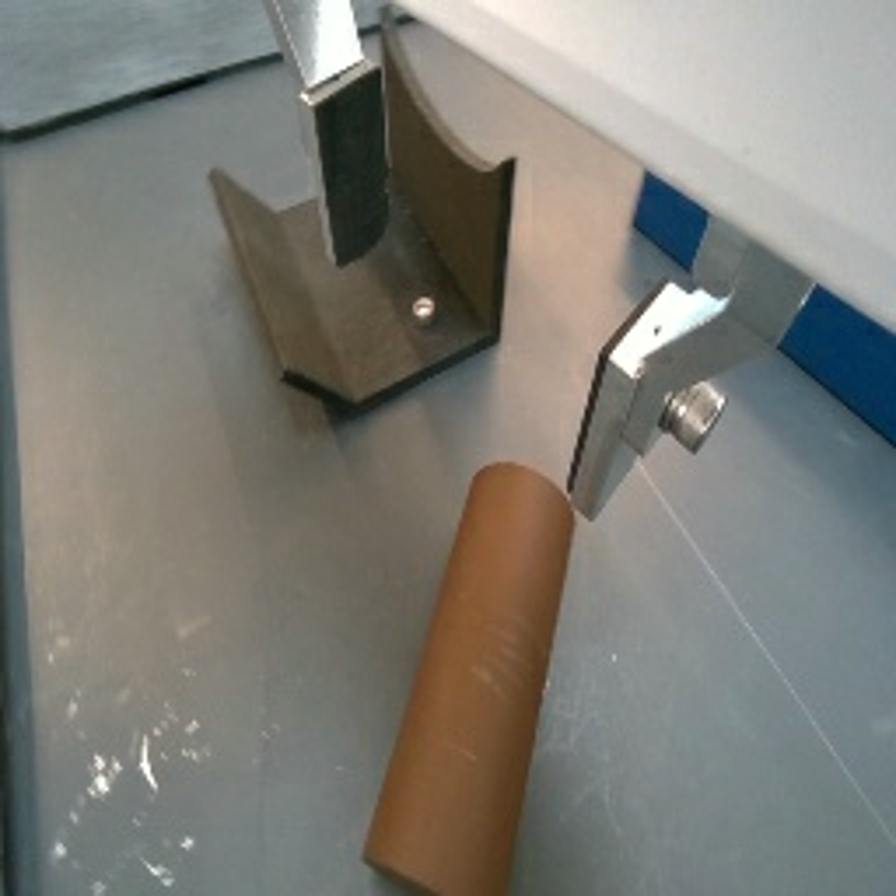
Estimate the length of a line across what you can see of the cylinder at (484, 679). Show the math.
True span: about 3.6 cm
Endpoints: (419, 668), (539, 690)
Apparent span = sqrt((539 - 419)^2 + (690 - 668)^2) = 122 px
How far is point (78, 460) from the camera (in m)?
0.24
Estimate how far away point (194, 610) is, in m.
0.21
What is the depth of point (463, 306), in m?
0.27
